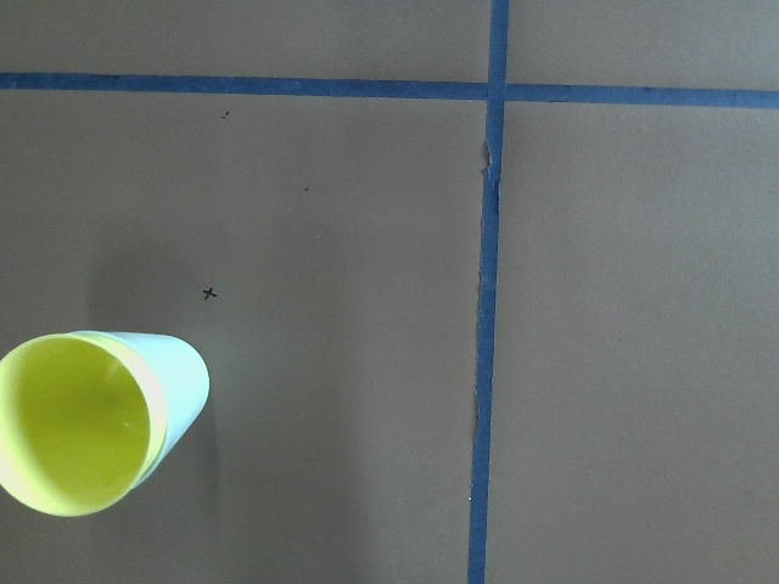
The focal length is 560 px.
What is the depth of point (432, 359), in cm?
33.5
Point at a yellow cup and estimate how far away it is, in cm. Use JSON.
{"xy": [85, 396], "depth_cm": 30.8}
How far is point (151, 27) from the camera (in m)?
0.33
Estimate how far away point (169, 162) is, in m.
0.33
